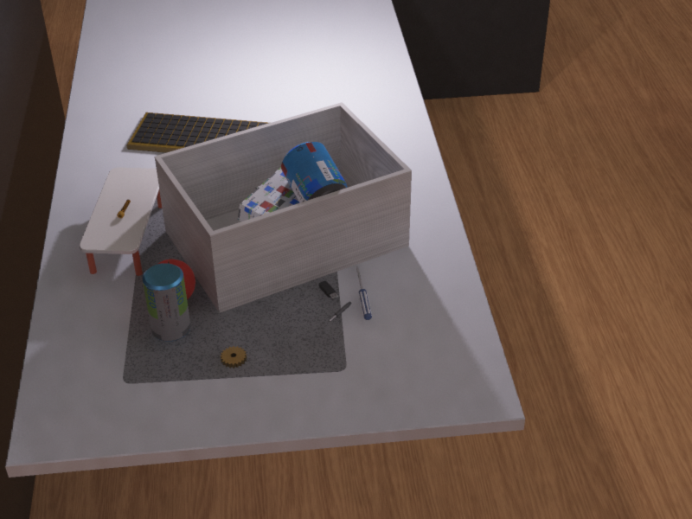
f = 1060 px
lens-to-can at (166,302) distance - 171 centimetres
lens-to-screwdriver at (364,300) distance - 182 centimetres
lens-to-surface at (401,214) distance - 190 centimetres
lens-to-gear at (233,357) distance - 173 centimetres
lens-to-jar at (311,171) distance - 181 centimetres
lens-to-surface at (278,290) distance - 186 centimetres
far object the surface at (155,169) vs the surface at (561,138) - The surface at (561,138)
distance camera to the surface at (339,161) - 210 centimetres
